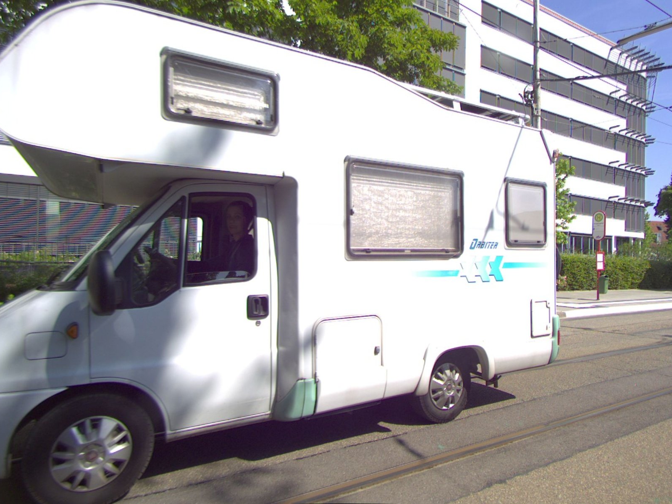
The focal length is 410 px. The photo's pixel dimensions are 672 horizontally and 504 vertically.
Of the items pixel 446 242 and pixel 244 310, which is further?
pixel 446 242

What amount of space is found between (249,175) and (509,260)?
2.73 m

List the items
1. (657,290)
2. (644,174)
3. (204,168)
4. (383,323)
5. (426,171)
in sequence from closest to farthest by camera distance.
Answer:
(204,168)
(383,323)
(426,171)
(657,290)
(644,174)

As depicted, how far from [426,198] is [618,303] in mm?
15230

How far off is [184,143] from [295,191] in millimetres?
903

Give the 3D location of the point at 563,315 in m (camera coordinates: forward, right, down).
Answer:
(4.52, 2.53, 0.67)

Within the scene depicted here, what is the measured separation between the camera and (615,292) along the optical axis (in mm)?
19889

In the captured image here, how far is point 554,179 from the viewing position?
4438mm

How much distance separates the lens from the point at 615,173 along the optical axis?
126 feet

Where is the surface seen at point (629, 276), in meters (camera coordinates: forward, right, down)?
(24.65, 17.85, 1.45)

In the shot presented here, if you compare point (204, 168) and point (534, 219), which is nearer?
point (204, 168)

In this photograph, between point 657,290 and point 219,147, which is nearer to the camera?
point 219,147

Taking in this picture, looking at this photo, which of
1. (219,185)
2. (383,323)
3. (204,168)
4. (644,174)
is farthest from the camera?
(644,174)

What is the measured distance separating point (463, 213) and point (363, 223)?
1.17 m

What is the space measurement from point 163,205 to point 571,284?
4491 millimetres

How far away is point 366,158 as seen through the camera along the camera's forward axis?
3281mm

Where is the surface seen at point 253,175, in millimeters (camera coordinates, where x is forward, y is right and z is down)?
(2822, -562, -496)

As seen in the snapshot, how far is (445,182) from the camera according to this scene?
3.74 meters

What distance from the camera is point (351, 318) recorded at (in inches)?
126

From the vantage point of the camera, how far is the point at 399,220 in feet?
11.2

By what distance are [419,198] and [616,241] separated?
45337 millimetres

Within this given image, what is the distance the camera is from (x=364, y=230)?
327 cm

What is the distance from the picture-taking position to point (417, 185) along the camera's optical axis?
11.9 feet
